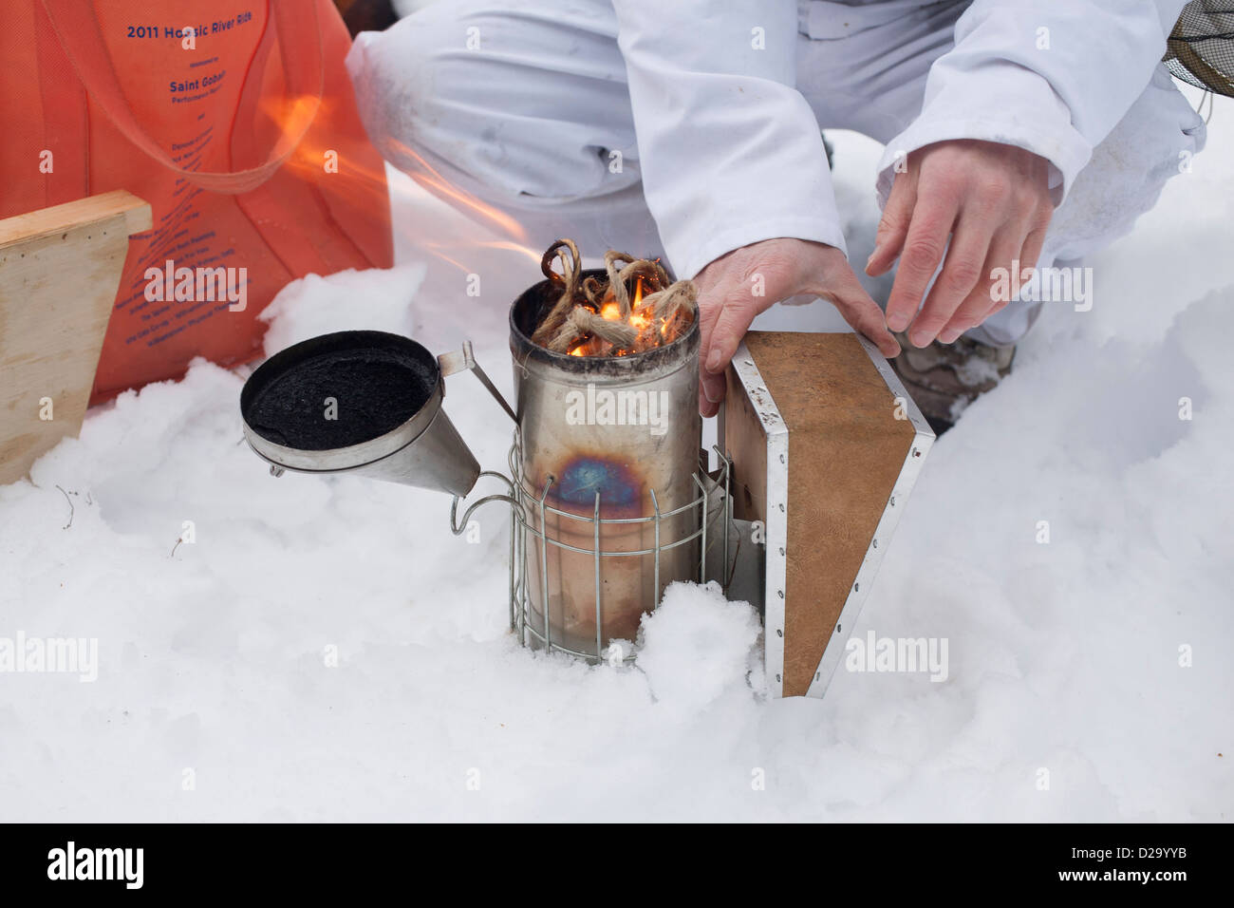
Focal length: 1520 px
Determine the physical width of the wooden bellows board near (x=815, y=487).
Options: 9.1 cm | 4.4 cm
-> 9.1 cm
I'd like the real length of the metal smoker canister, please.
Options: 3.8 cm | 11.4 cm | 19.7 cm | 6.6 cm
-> 19.7 cm
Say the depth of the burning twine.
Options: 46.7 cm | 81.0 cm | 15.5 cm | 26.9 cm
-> 81.0 cm
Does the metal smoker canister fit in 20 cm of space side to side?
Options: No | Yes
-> Yes
